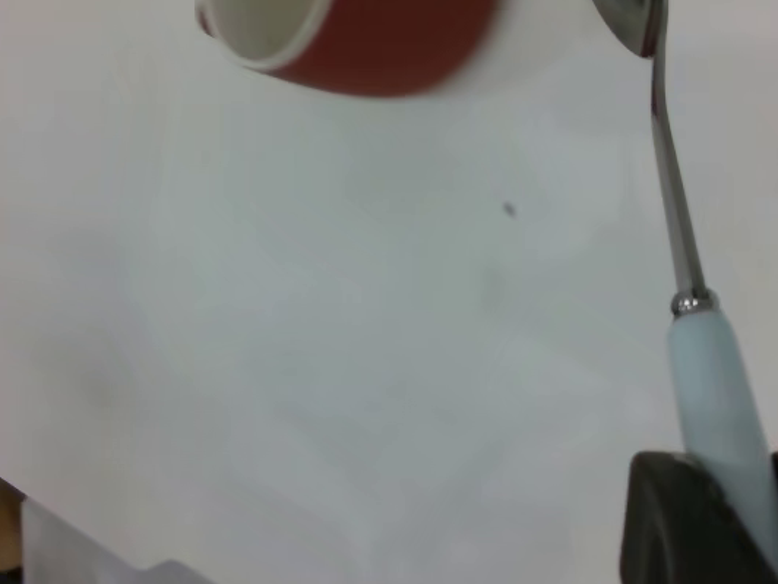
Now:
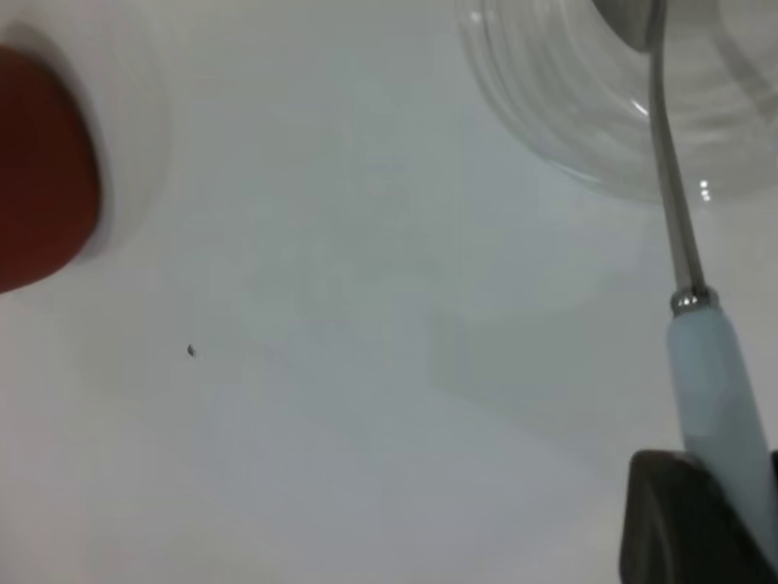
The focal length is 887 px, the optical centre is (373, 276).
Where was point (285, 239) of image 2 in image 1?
[691, 135]
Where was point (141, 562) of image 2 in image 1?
[327, 379]
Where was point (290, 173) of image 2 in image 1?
[733, 78]
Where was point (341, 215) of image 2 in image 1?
[776, 131]
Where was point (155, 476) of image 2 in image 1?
[392, 307]
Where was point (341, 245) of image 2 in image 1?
[760, 157]
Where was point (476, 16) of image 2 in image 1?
out of view
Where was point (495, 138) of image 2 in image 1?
out of view
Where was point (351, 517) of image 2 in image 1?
[628, 398]
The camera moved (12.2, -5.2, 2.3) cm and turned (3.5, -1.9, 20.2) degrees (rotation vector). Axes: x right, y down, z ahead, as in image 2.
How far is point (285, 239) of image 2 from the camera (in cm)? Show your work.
In image 1: (691, 135)
Lens distortion: small
Corrected for the turn = (691, 135) rotated by (-3.5, 1.9, -20.2) degrees = (661, 82)
Disparity in x = 661 − 285 = 376 px
Pixels from centre = 661 − 373 = 288 px
Depth = (focal length × move right − pixels from centre × move ahead) / disparity = (887 × 12.2 − 288 × 2.3) / 376 = (10821.4 − 662.4) / 376 = 10159 / 376 = 27.0 cm
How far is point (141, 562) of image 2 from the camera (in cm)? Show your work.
In image 1: (327, 379)
Lens distortion: small
Corrected for the turn = (327, 379) rotated by (-3.5, 1.9, -20.2) degrees = (404, 438)
Disparity in x = 404 − 141 = 263 px
Pixels from centre = 404 − 373 = 31 px
Depth = (focal length × move right − pixels from centre × move ahead) / disparity = (887 × 12.2 − 31 × 2.3) / 263 = (10821.4 − 71.3) / 263 = 10750.1 / 263 = 40.9 cm
